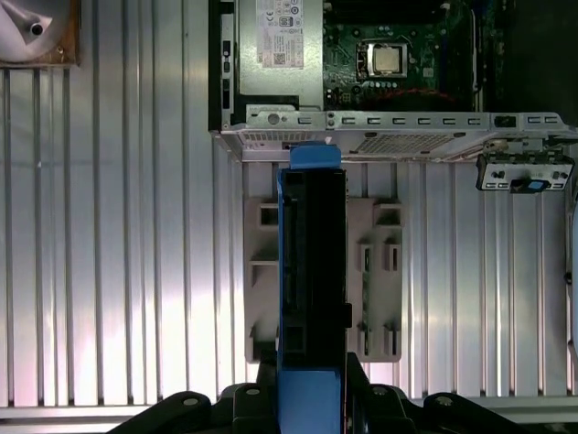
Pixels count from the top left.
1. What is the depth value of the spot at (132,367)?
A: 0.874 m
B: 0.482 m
B
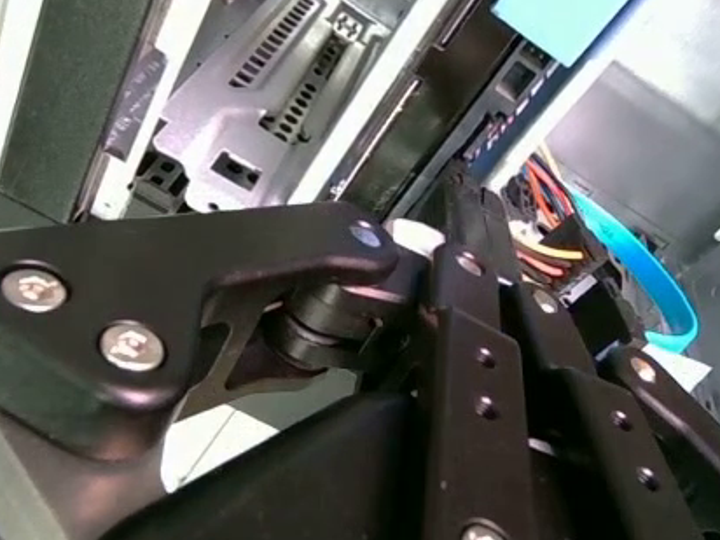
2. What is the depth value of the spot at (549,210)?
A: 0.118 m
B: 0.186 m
B
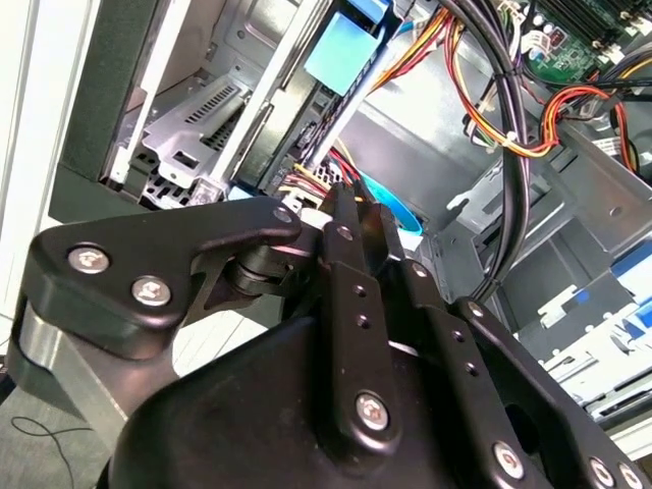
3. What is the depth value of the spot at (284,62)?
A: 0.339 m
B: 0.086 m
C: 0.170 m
C
